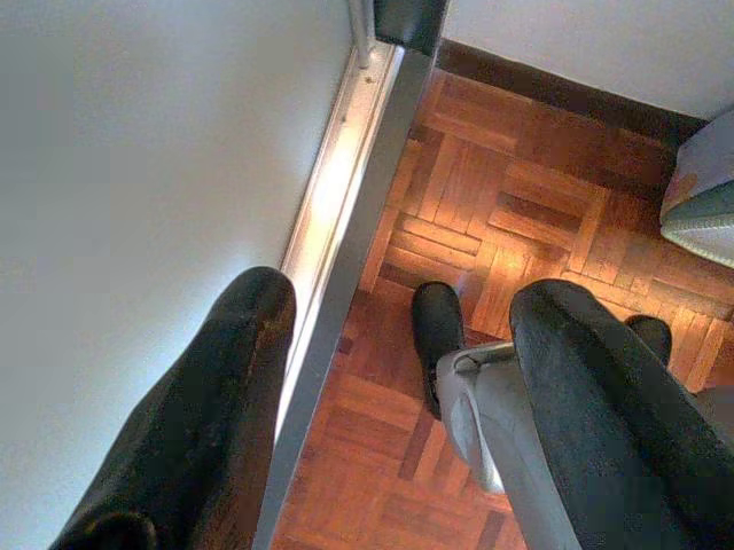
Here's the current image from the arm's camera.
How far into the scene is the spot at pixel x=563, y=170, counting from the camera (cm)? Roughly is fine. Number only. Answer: 65
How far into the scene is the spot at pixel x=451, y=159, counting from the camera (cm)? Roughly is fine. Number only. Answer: 66
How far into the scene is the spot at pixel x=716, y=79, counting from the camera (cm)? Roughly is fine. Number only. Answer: 50
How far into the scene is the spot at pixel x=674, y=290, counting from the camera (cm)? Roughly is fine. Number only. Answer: 65
